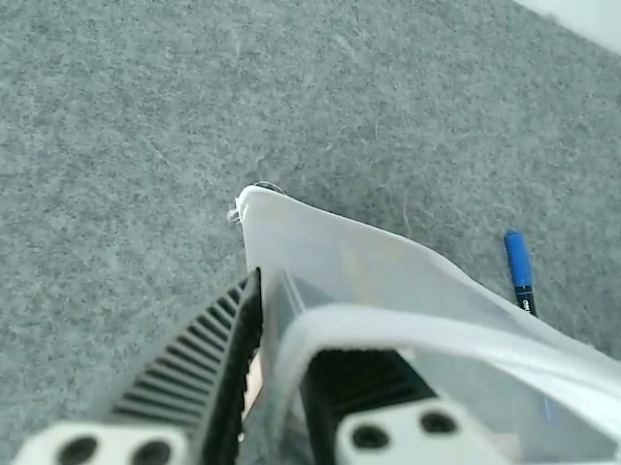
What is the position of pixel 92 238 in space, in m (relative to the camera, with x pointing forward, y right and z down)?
(0.259, -0.128, 0.002)

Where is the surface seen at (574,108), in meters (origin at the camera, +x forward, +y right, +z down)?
(0.383, 0.231, -0.111)

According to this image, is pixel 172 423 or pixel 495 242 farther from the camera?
pixel 495 242

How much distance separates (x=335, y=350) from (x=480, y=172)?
10.86 inches

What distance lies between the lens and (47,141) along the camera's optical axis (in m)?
0.266

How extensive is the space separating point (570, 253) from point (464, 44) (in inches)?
7.47

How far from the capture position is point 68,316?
24.7 cm

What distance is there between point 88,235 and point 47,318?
0.166ft

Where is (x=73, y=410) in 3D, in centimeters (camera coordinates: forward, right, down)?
(23.9, -12.9, 9.5)

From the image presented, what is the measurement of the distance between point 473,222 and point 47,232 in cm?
28.5

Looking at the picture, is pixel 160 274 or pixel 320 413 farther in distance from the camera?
pixel 160 274

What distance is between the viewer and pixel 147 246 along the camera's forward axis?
265mm

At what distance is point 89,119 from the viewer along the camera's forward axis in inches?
10.84

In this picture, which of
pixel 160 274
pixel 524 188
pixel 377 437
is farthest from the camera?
pixel 524 188

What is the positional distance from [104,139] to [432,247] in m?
0.229

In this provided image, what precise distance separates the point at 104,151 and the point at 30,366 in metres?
0.131

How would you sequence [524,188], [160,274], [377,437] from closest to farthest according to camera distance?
[377,437] → [160,274] → [524,188]

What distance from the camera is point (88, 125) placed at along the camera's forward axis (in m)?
0.274

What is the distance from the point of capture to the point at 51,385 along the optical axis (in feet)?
0.782

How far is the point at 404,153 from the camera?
1.075 feet

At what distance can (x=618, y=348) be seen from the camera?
32.4 centimetres

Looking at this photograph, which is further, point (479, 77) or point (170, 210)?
point (479, 77)

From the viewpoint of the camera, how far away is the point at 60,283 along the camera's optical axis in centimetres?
25.0
